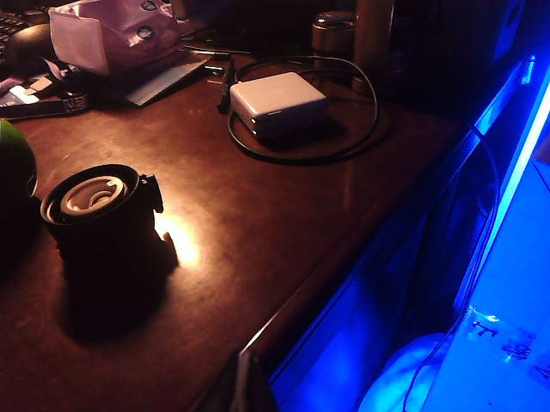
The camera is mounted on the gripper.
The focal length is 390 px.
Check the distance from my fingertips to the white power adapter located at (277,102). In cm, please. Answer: 31.2 centimeters
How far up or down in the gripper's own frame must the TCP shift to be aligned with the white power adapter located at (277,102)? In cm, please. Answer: 3.1 centimeters down
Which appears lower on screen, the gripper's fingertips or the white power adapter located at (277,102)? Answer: the gripper's fingertips
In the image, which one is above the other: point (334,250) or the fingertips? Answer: point (334,250)
